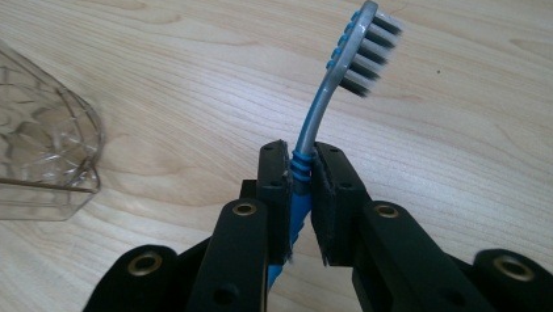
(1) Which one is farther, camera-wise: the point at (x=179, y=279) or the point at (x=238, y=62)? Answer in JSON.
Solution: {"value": "point at (x=238, y=62)"}
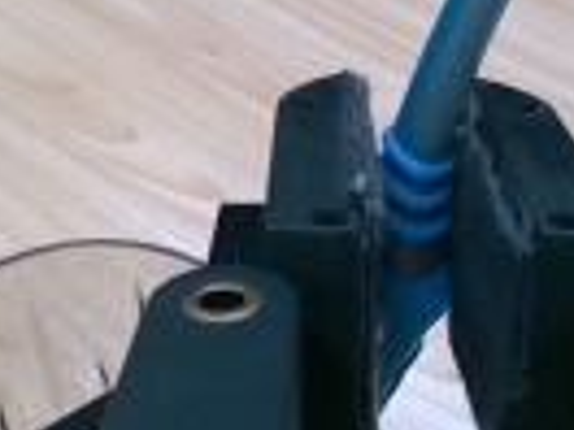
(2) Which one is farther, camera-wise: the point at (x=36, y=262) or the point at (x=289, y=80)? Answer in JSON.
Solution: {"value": "point at (x=289, y=80)"}
